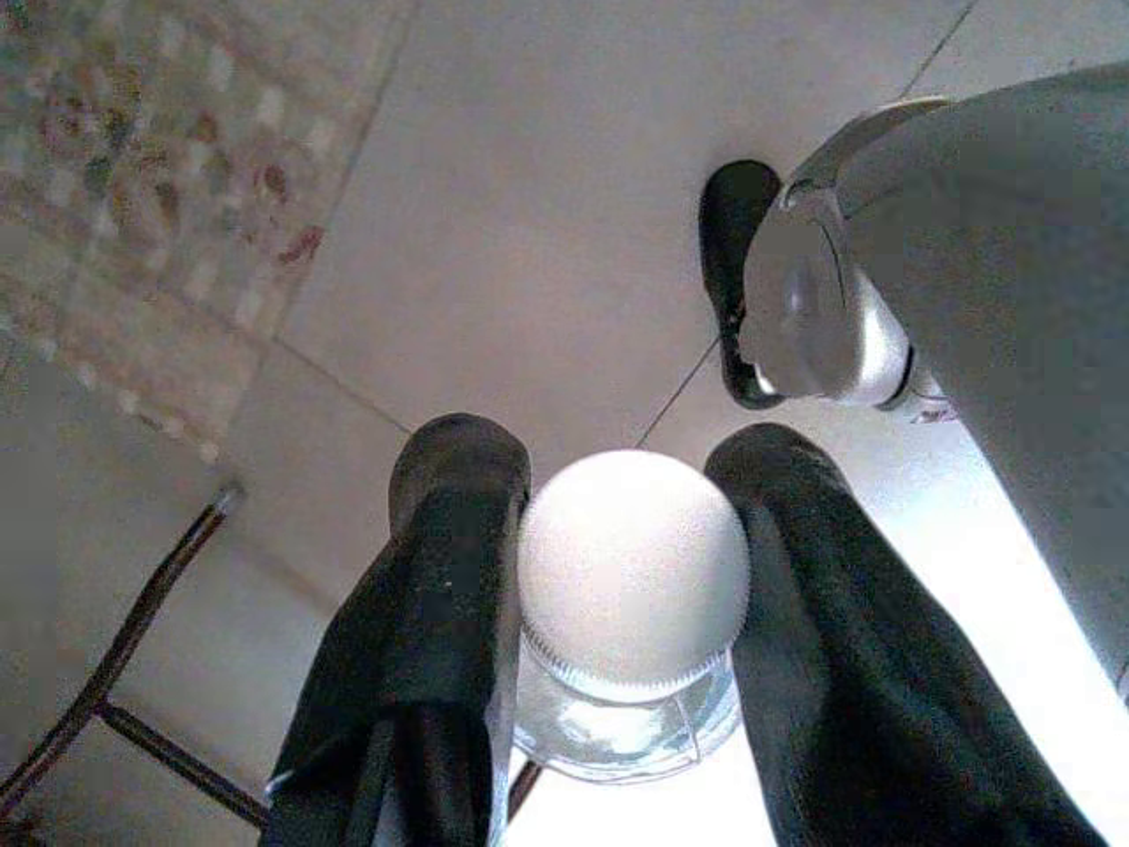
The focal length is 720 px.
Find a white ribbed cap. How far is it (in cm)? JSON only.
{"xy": [632, 547], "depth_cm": 8.0}
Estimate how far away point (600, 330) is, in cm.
60.8
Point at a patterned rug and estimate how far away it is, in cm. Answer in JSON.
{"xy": [182, 133], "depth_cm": 64.2}
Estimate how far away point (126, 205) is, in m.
0.68
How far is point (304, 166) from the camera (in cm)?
62.8
